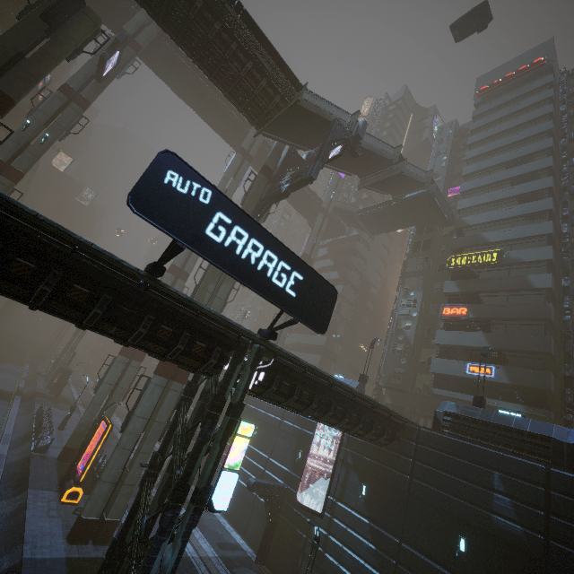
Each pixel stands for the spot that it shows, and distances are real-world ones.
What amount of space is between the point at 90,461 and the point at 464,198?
151ft

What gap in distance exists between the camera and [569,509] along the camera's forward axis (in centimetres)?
1230

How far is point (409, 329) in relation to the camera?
112 ft

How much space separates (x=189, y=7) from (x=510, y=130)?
40.3m

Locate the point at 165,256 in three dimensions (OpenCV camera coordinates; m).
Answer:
(-3.35, -0.83, 7.92)

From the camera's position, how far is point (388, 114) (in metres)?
66.5

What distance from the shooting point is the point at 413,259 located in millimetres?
39125

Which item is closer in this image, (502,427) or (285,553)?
(502,427)

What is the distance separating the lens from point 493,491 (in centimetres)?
1434

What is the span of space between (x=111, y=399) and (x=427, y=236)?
135 feet

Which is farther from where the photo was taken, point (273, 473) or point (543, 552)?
point (273, 473)

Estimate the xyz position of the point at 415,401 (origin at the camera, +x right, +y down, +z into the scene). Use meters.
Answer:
(13.89, 12.34, 30.97)

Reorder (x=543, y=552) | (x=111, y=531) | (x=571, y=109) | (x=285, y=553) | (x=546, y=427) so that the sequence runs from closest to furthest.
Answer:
(x=543, y=552)
(x=546, y=427)
(x=111, y=531)
(x=285, y=553)
(x=571, y=109)

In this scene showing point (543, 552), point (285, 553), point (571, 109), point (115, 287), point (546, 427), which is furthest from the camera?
point (571, 109)

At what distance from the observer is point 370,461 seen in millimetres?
18875

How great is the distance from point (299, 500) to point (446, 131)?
182 feet

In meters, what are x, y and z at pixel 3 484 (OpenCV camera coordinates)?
(-19.30, 13.45, 19.52)

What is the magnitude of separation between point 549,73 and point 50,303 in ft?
189

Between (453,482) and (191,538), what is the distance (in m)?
17.7

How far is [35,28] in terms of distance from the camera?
1583 cm

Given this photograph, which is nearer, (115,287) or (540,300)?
(115,287)

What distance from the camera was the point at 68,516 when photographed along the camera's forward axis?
17312mm

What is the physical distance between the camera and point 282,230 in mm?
77062
